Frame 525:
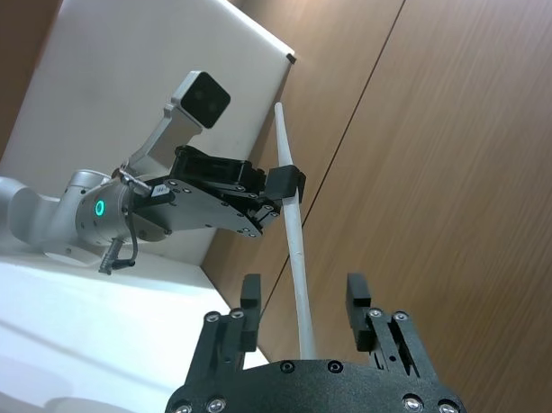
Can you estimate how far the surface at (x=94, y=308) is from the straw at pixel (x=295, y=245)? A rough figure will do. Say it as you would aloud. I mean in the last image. Twenty-two inches
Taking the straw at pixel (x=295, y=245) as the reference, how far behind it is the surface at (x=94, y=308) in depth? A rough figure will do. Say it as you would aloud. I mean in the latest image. Seventeen inches
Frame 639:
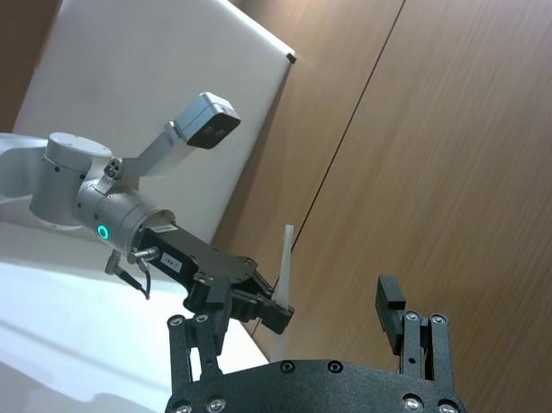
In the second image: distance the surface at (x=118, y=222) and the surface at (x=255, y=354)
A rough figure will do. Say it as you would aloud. Twenty inches
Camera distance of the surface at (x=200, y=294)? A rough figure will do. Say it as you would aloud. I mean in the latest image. Ten inches
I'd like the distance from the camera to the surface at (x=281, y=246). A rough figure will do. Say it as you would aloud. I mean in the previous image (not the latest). Thirty-one inches
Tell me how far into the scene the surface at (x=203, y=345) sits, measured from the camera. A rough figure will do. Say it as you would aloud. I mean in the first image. Five inches
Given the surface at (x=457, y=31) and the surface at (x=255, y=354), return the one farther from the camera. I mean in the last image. The surface at (x=255, y=354)
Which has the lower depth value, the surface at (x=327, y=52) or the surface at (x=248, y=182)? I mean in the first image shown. The surface at (x=248, y=182)
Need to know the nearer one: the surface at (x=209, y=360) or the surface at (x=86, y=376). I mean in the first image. The surface at (x=209, y=360)
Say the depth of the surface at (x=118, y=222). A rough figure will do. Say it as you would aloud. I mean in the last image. Twelve inches
